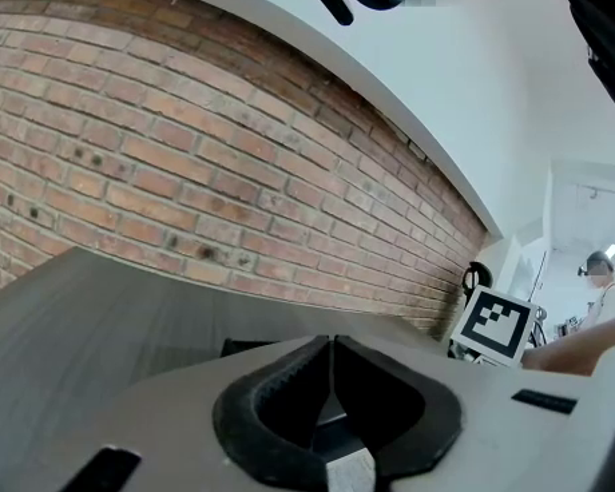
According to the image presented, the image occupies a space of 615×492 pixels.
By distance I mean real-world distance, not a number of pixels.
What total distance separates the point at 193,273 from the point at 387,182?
0.66 meters

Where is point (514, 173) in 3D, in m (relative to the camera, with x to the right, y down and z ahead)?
(1.285, -0.452, 0.837)

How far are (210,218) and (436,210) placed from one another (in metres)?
0.89

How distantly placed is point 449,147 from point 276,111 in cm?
57.6

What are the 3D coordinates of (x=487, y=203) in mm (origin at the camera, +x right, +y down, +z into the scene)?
(862, -198, 738)

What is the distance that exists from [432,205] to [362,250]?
1.374 ft

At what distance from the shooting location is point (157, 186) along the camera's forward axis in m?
0.40

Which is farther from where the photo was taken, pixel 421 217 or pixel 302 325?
pixel 421 217

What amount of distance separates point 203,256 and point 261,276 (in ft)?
0.53

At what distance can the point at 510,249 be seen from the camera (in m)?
0.90

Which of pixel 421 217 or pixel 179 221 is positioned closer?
pixel 179 221

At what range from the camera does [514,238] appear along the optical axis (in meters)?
0.90

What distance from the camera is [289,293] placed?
2.025ft

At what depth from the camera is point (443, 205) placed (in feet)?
2.67

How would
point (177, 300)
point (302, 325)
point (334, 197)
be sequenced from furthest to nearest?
1. point (334, 197)
2. point (302, 325)
3. point (177, 300)

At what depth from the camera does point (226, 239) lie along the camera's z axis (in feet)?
1.65

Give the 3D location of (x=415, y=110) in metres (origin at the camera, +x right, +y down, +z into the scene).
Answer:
(0.297, -0.387, 0.451)

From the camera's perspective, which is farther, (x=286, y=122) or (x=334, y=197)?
(x=334, y=197)

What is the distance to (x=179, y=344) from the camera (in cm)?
29.9

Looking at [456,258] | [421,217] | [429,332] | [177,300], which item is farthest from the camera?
[429,332]

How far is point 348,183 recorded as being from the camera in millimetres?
589

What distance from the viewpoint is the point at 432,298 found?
100.0 cm

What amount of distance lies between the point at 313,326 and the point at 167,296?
0.36 m
